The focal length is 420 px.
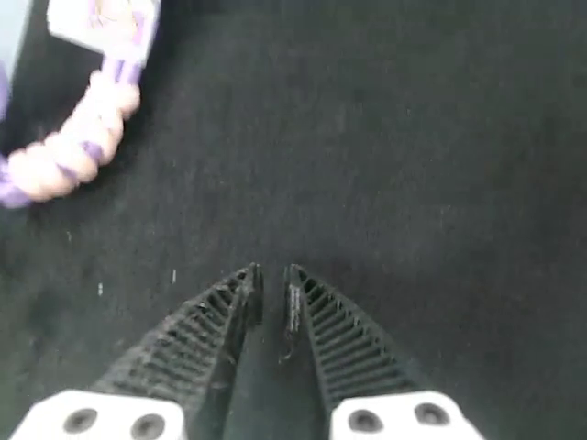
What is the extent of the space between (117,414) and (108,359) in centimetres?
8.5

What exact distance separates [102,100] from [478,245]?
0.145 meters

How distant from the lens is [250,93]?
0.521 feet

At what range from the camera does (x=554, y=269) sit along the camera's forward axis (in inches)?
6.02

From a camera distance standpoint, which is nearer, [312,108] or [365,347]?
[365,347]

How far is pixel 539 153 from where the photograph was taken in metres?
0.156

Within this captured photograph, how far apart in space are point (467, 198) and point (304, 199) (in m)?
0.060

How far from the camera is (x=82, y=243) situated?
0.504 feet

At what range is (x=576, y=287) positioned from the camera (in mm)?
152

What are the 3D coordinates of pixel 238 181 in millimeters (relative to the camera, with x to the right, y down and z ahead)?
(-19, -12, 156)

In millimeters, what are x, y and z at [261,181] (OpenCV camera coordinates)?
(-10, -12, 156)

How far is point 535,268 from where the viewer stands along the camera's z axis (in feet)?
0.502

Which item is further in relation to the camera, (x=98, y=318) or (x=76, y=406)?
(x=98, y=318)

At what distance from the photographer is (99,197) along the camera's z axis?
15.5cm

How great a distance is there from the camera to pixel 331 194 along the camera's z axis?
15.6 cm

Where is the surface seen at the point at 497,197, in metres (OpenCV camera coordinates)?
(0.078, -0.006, 0.155)

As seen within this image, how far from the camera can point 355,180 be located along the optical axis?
15.6 centimetres

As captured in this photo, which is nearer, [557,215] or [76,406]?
[76,406]

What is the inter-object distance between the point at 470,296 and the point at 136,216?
0.126 metres

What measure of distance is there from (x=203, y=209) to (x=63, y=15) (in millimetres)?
85

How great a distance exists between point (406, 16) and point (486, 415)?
15.0 centimetres
